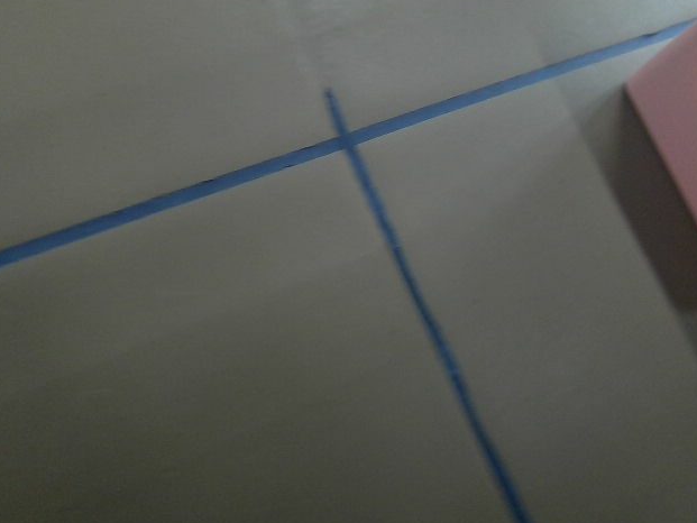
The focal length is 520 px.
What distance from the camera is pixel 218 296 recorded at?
34.0 cm

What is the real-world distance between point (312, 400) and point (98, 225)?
0.177 m

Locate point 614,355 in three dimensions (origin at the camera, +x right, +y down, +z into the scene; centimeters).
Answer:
(20.2, 7.1, 39.4)

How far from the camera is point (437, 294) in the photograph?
14.64 inches

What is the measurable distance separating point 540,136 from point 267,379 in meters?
0.278

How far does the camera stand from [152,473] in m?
0.315

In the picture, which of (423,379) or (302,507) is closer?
(302,507)

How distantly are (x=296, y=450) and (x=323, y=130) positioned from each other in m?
0.219

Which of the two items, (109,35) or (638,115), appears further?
(638,115)

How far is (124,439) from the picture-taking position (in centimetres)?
31.5

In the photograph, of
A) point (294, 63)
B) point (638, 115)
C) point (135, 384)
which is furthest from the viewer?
point (638, 115)

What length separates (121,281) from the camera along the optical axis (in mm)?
329

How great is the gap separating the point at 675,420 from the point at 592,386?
75mm

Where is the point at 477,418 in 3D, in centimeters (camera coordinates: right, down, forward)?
(9.0, 10.9, 36.3)

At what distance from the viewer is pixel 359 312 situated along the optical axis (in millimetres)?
358

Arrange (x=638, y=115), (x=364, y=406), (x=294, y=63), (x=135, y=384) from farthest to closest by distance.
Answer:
(x=638, y=115)
(x=294, y=63)
(x=364, y=406)
(x=135, y=384)

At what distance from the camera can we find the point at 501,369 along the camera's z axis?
37.2 centimetres

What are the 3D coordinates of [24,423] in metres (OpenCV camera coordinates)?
(-0.190, 0.095, 0.305)

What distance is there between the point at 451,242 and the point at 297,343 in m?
0.133

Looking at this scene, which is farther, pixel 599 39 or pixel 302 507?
pixel 599 39

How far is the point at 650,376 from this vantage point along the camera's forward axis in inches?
15.64

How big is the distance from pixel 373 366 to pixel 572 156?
232 millimetres

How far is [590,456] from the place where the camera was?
37.6 centimetres
